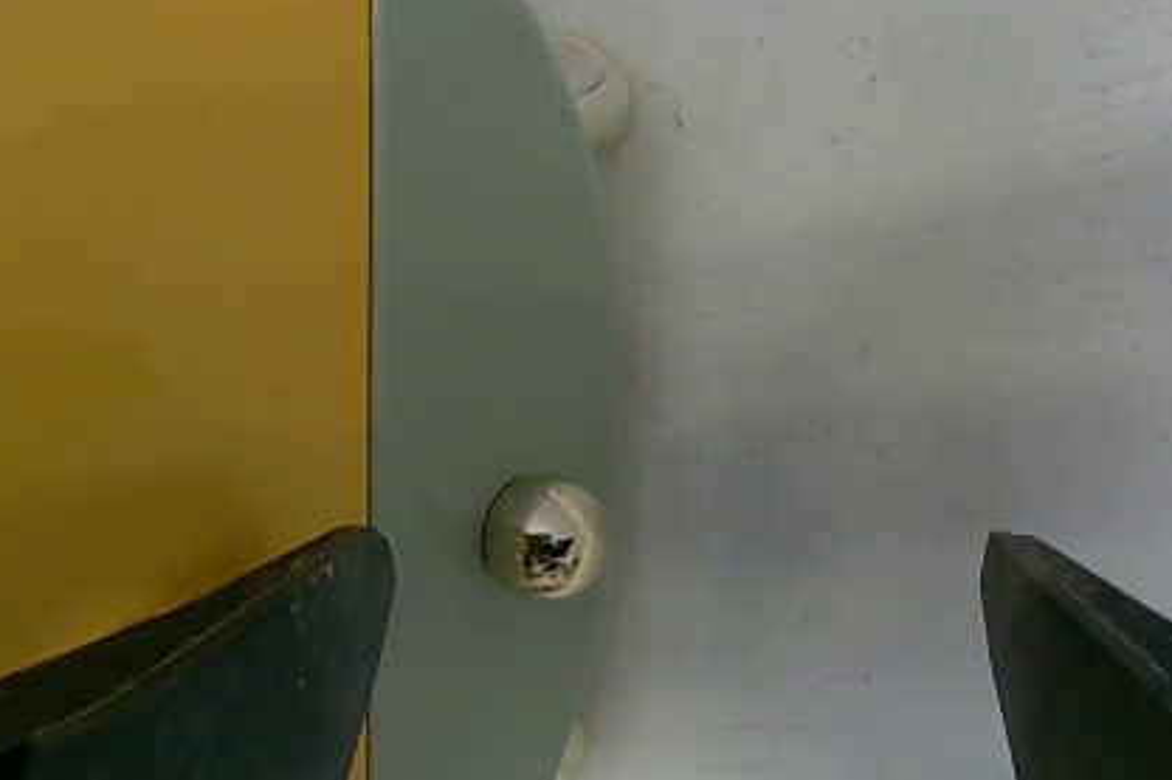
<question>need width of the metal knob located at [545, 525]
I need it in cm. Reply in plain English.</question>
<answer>Just about 2.2 cm.</answer>
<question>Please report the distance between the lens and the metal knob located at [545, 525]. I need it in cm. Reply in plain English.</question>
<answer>That's 18.9 cm.</answer>
